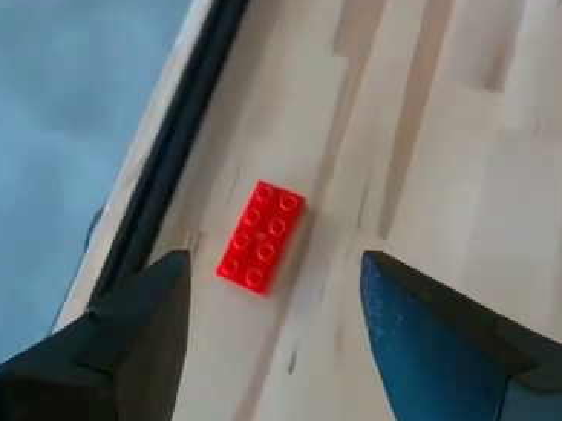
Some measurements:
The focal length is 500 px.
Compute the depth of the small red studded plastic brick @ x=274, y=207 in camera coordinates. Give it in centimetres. 29.6 centimetres
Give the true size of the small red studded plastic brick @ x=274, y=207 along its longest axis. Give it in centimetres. 6.1 centimetres
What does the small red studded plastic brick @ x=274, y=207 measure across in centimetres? 3.1 centimetres
